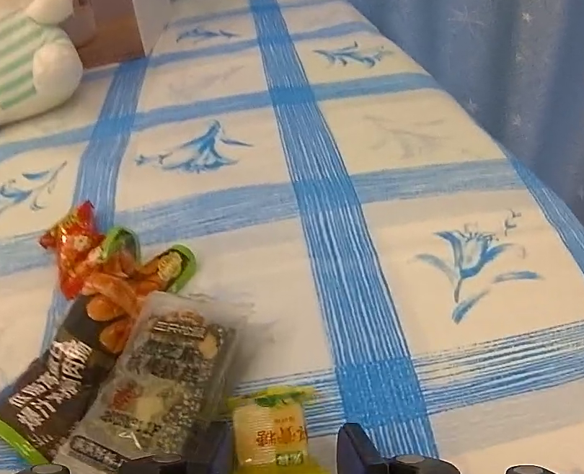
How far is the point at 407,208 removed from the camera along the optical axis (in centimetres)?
25.1

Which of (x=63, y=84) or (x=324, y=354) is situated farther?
(x=63, y=84)

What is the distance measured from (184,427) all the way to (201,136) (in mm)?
200

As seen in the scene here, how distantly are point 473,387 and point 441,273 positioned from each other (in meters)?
0.06

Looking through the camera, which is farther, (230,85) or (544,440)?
(230,85)

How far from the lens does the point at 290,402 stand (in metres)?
0.17

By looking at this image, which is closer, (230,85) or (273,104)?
(273,104)

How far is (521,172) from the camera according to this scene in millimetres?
267

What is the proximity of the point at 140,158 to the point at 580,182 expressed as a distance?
2.212 feet

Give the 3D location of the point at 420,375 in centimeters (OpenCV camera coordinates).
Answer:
(4.6, 4.9, 18.4)

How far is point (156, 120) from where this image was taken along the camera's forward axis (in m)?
0.34

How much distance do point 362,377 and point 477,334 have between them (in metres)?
0.05

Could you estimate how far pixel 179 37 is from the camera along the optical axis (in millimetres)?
467

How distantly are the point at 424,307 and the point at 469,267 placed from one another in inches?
1.23

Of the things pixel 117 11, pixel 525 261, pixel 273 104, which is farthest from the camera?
pixel 117 11

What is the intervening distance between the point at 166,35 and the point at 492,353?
1.379 feet

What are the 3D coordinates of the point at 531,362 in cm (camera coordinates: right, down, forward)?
(8.9, 4.4, 18.2)

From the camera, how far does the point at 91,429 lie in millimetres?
156

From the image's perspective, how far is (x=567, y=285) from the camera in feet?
0.68

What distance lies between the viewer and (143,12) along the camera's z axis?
0.43 m

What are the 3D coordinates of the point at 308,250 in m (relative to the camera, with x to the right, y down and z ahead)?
(0.007, 0.006, 0.236)

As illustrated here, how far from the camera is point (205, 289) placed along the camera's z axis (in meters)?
0.22

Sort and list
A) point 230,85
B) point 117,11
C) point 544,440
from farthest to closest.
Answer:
point 117,11, point 230,85, point 544,440
